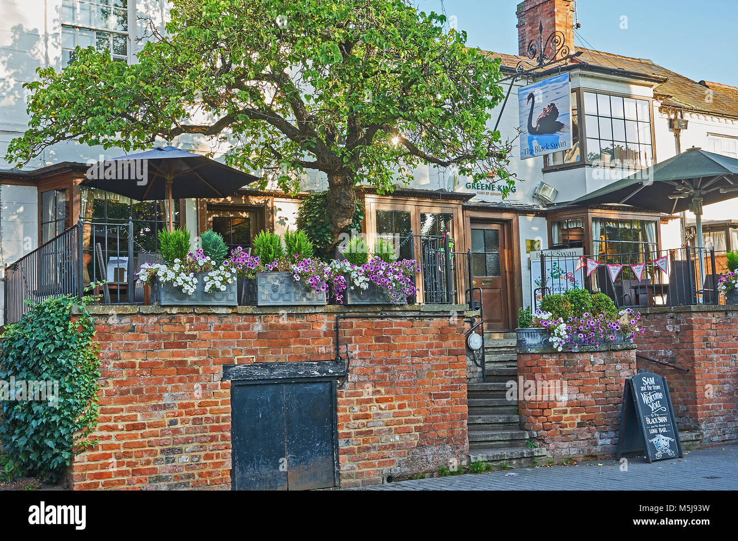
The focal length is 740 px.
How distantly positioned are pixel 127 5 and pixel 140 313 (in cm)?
655

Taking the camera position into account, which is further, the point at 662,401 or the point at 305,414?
the point at 662,401

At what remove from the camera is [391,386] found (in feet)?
29.0

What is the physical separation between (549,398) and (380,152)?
424cm

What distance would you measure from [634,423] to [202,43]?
7.61 metres

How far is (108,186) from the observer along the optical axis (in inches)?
380

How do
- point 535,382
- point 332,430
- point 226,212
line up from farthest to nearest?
point 226,212 → point 535,382 → point 332,430

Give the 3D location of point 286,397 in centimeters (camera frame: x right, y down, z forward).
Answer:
(-92, 142, 825)

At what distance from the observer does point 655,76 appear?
1598cm

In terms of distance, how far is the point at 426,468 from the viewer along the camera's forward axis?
894 centimetres

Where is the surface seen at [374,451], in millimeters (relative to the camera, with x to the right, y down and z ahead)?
(70, 2119, 8625)

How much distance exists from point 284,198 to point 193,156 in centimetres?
379

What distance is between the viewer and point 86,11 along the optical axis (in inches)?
454

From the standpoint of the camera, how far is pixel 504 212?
48.5 ft

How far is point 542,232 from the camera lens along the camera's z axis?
15273 mm

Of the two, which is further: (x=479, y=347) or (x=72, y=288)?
(x=479, y=347)

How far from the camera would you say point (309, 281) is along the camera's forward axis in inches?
330

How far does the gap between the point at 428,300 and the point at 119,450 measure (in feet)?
14.2

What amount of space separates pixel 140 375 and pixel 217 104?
439 centimetres

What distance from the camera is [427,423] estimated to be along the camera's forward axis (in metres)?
9.02

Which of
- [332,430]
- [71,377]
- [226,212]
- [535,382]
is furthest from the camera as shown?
[226,212]

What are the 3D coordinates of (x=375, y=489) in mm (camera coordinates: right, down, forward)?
(74, 2473, 8344)

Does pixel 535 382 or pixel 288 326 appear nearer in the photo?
pixel 288 326
